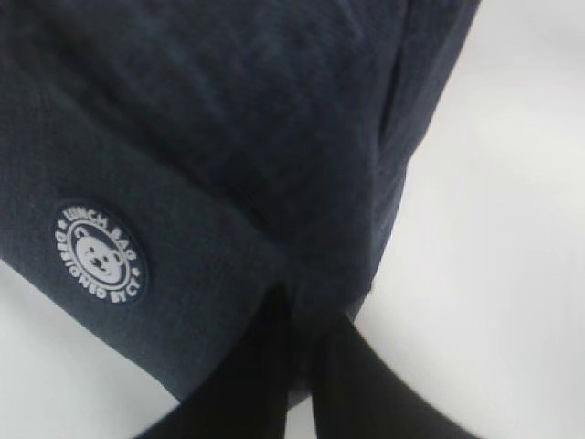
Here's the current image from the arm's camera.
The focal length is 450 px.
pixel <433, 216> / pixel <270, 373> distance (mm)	173
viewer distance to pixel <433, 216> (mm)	234
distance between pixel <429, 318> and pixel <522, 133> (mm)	127
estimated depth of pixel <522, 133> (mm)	261
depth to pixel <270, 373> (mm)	82
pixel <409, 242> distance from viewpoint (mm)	227
